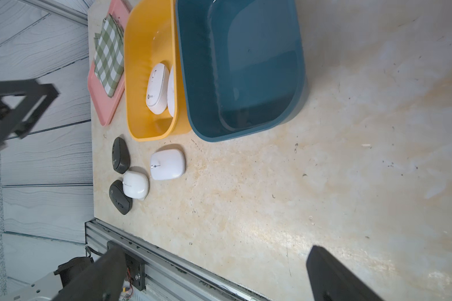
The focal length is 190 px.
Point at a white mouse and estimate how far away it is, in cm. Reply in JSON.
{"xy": [136, 182], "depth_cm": 45.7}
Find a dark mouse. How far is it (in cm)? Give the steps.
Location: (121, 200)
Edge pixels: (112, 183), (128, 211)
Size in pixels = √((128 − 112)² + (211 − 183)²) = 32 px
True size ≈ 8.4 cm
Depth = focal length × true size ÷ size in pixels = 190 × 8.4 ÷ 32 = 49.9 cm
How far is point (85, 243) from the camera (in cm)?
70.7
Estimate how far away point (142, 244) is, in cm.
48.1
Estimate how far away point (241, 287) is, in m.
0.307
